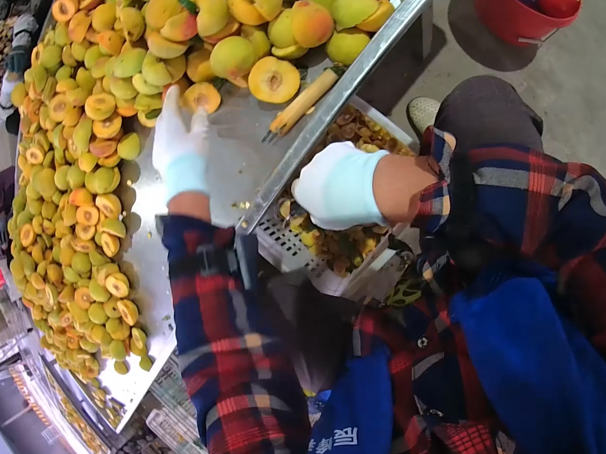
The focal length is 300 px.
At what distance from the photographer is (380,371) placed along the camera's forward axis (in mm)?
243

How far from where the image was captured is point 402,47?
63.3 cm

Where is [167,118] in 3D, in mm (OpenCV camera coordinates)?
(-175, -146, 345)

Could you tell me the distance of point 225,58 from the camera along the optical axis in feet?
1.07

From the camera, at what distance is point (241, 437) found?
207 millimetres

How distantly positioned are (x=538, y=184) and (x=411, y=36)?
643 mm

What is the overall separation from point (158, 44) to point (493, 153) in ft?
1.30

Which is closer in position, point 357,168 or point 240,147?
point 357,168

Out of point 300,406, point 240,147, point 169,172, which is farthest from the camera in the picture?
point 240,147

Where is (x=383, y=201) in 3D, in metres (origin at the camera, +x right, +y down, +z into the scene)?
(0.067, -0.022, 0.241)

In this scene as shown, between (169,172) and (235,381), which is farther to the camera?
(169,172)

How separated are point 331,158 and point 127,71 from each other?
348 mm

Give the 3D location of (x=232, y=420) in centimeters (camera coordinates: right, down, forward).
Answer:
(-6.1, 17.2, 21.9)

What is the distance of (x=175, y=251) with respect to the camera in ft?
1.07

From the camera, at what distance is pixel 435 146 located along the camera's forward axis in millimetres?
202

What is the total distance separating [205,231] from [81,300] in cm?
60.9

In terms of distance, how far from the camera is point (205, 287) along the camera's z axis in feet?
1.00

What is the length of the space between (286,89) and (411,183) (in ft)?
0.73

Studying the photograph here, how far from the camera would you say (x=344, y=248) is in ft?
2.15

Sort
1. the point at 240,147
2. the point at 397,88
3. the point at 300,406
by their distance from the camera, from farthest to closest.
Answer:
the point at 397,88 > the point at 240,147 > the point at 300,406

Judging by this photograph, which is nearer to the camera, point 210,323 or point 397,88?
point 210,323

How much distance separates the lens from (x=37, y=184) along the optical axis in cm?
55.8

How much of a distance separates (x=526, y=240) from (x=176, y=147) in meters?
0.38
